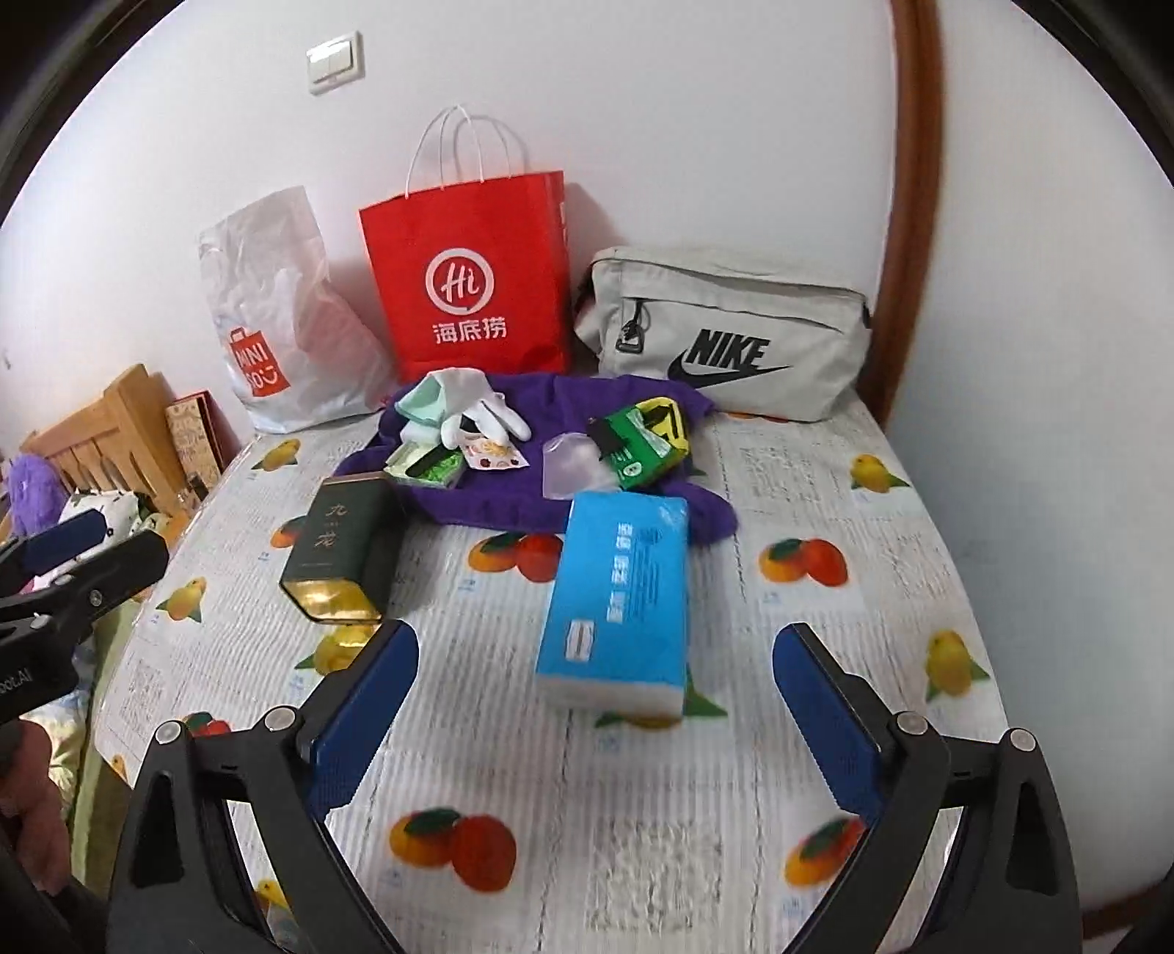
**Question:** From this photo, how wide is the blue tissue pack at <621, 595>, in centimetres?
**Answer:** About 9 centimetres.

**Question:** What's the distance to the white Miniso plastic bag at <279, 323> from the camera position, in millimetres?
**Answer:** Looks like 406 millimetres.

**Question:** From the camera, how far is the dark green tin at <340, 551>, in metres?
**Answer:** 0.30 metres.

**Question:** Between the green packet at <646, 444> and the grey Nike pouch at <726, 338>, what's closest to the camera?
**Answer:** I'd say the green packet.

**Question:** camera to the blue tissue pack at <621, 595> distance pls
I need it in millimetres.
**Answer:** Roughly 276 millimetres from the viewpoint.

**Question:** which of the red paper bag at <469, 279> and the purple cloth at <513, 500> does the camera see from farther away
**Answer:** The red paper bag.

